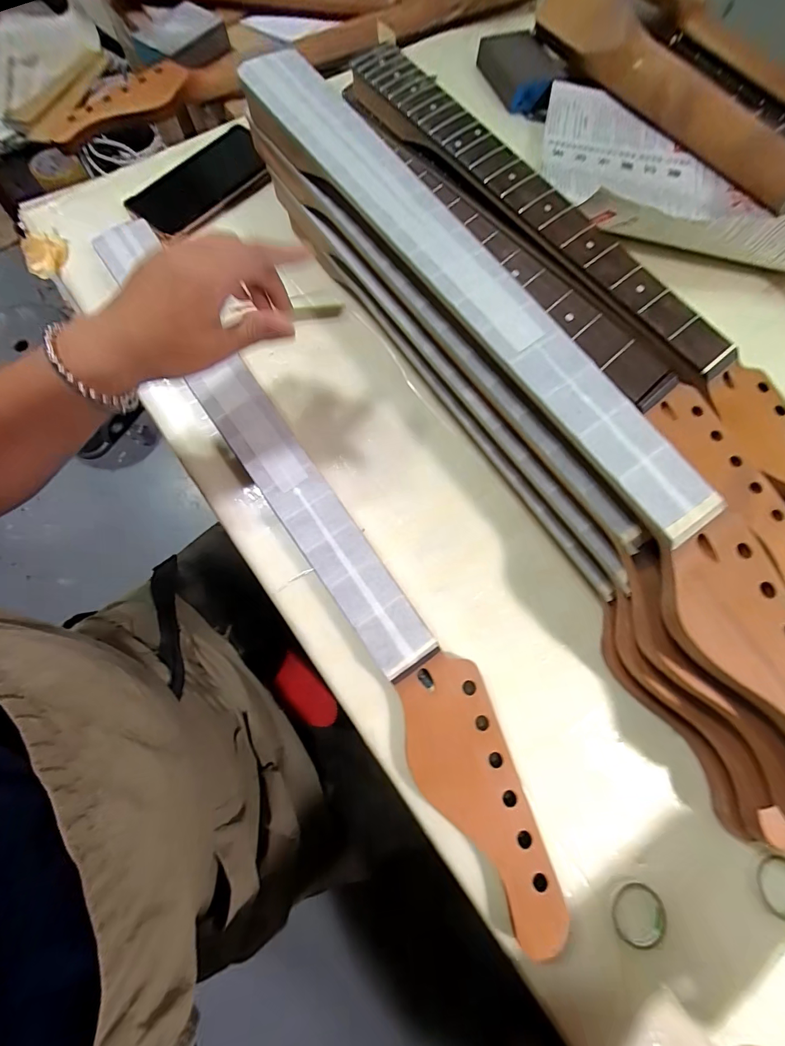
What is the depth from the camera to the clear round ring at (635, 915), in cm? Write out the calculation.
Edge pixels: (639, 882), (639, 950)
Real size parallel to the image plane ≈ 4.4 cm
Size in pixels = 950 - 882 = 68 px
Focal length ≈ 390 px
Depth = focal length * real size / size in pixels = 390 * 4.4 / 68 = 25.2 cm
